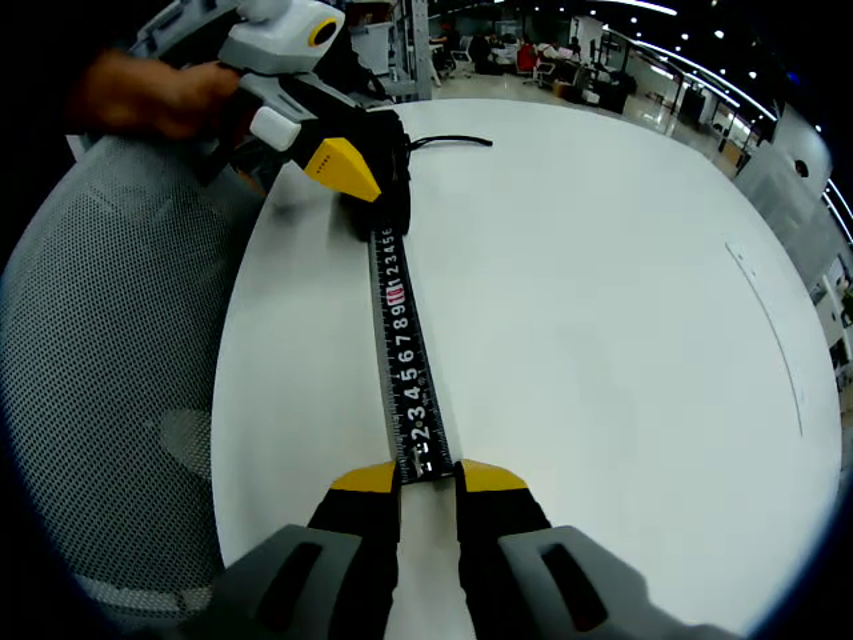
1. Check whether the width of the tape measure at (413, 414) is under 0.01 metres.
nope
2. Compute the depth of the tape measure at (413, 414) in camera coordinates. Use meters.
0.126 metres
